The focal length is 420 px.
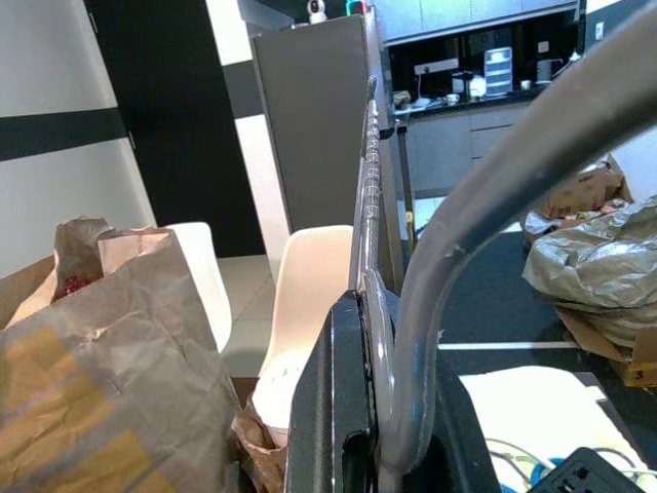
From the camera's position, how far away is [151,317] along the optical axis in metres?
0.36

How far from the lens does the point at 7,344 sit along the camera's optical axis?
0.28m

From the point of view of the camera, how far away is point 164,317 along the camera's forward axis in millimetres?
369

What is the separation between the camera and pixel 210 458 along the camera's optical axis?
0.37 m

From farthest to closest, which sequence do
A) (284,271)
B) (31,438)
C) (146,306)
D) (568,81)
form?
(284,271), (146,306), (31,438), (568,81)

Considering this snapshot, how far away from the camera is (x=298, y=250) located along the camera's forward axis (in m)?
1.14

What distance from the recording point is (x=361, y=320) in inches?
3.32

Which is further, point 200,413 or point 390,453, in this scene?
point 200,413

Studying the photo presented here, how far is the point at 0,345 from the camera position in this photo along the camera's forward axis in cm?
27.7

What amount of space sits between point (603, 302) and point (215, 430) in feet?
4.74

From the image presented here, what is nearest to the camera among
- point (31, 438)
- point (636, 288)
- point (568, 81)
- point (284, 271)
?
point (568, 81)

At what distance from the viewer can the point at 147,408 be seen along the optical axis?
0.33 m

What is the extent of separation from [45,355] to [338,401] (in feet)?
1.00

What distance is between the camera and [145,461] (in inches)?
12.79

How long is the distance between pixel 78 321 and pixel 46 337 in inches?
0.88

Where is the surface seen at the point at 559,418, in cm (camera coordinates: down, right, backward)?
(18.6, 24.1, -42.9)

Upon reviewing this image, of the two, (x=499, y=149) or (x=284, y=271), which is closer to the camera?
(x=499, y=149)

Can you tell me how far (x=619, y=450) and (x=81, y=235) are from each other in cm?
56.4

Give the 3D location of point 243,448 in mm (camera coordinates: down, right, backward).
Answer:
(209, -84, -413)

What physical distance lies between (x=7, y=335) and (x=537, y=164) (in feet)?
1.13

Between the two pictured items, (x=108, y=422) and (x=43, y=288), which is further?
(x=43, y=288)

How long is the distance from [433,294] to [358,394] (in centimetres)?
2.4

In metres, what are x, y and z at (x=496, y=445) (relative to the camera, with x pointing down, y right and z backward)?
(0.204, 0.167, -0.409)
